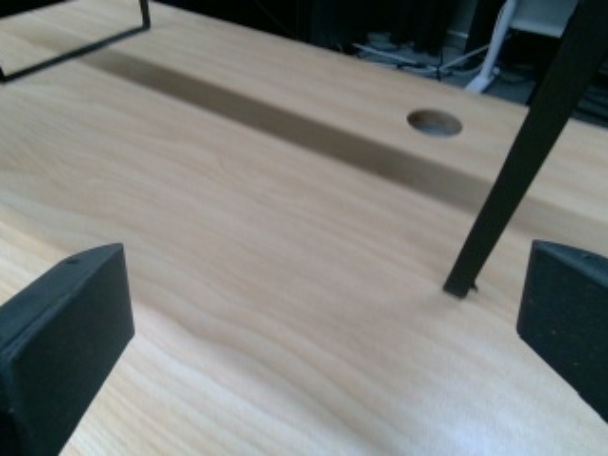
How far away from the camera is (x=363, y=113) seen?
332mm

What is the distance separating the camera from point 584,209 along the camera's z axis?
26.7 cm

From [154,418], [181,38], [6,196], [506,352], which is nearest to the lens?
[154,418]

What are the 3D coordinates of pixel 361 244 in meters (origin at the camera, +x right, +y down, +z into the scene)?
(0.031, 0.009, 0.223)

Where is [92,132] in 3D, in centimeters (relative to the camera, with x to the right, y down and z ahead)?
(-14.8, -6.7, 28.0)

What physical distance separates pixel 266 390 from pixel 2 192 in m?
0.19

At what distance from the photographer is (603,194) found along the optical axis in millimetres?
280

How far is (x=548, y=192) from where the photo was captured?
27.6 centimetres

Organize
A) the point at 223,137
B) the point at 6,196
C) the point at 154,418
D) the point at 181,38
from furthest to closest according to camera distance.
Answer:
1. the point at 181,38
2. the point at 223,137
3. the point at 6,196
4. the point at 154,418

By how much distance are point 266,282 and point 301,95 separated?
197mm

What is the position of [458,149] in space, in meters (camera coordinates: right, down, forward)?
(0.112, -0.057, 0.305)

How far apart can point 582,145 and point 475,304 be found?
21.0 centimetres

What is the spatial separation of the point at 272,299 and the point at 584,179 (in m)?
0.24

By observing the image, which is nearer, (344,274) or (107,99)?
(344,274)

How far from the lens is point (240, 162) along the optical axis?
267 mm

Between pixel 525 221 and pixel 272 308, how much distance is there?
0.542 feet

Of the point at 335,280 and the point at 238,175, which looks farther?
the point at 238,175

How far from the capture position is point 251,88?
343 mm

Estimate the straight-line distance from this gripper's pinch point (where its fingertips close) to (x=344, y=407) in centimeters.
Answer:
7.5

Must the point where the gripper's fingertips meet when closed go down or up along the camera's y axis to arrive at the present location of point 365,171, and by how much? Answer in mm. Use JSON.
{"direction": "up", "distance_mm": 45}

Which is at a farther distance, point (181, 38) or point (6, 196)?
point (181, 38)

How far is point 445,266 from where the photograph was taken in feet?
0.71

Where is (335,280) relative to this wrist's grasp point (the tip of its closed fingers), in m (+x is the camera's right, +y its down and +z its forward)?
(0.011, 0.017, 0.090)

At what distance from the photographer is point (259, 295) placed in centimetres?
19.2

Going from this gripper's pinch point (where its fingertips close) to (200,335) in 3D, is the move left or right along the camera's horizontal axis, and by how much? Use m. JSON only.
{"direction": "left", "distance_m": 0.048}

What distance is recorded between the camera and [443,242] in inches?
9.05

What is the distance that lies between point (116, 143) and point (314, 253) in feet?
0.52
